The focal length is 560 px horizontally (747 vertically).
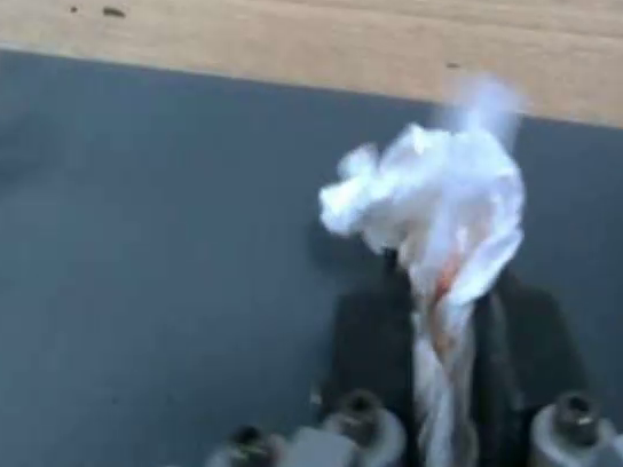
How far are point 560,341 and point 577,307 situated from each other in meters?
0.03

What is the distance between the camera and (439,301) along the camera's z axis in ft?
0.34

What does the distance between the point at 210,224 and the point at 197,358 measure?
0.088 ft

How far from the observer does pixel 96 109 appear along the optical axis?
6.28 inches

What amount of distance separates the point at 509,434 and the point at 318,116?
0.09 m

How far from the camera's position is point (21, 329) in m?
0.13

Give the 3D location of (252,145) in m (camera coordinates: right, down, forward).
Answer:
(-0.014, -0.017, 0.147)

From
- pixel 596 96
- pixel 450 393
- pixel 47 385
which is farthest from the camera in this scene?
pixel 596 96

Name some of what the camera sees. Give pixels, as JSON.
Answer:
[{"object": "crumpled tissue", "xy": [438, 220]}]

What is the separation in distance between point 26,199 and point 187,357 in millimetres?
56

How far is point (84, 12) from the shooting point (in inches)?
7.33

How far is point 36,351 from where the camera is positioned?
0.410 feet

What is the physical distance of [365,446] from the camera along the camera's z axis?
7.8cm

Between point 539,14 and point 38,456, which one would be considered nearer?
point 38,456

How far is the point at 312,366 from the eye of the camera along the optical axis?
0.12 metres

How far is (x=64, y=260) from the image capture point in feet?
0.45

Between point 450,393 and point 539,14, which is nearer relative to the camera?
point 450,393

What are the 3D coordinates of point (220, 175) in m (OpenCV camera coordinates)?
(-0.022, -0.010, 0.143)
